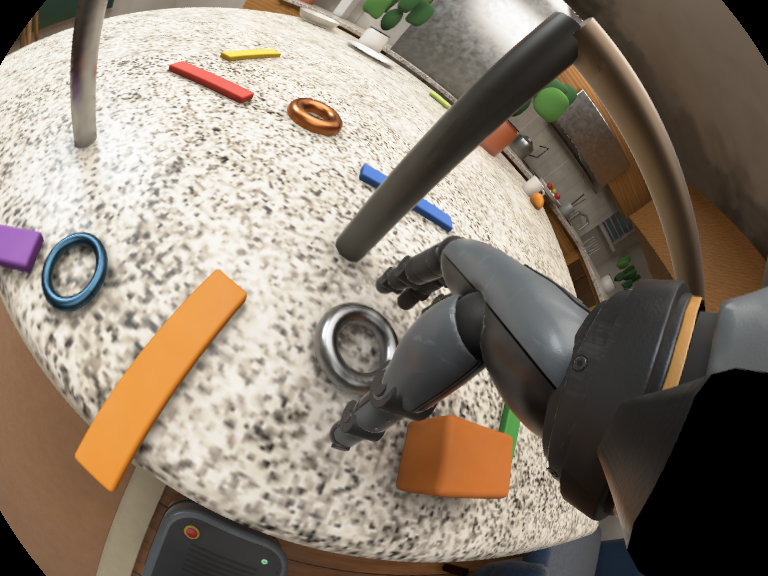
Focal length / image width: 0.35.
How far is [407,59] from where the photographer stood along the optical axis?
1669mm

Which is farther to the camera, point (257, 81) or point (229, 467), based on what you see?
point (257, 81)

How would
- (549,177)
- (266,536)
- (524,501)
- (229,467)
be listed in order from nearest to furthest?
(229,467)
(524,501)
(266,536)
(549,177)

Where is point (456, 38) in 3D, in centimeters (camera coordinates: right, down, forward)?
(58.2, -200.3, 142.7)

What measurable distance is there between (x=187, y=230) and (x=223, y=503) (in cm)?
19.0

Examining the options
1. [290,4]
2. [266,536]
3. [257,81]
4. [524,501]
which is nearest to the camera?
[524,501]

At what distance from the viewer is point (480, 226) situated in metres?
0.49

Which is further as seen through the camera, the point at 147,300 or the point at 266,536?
the point at 266,536

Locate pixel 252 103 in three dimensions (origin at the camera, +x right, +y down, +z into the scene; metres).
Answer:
(-0.181, -0.253, 0.275)

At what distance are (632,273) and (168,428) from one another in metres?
3.27

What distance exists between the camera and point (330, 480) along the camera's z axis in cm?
14.4

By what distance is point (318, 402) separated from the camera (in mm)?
169

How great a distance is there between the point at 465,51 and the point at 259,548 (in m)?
3.06

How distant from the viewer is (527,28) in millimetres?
1163

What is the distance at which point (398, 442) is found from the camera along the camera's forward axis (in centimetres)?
18.7

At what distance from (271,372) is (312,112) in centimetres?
37.8

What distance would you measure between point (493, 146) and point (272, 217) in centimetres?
115.2

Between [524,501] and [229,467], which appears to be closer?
[229,467]

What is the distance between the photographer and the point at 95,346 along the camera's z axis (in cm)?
9.0

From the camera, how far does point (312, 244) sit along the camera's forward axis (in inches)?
9.07

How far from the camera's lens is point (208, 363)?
0.14 m

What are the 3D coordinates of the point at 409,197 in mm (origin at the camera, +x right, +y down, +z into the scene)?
(18, -65, 186)

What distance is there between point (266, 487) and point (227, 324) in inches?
4.26
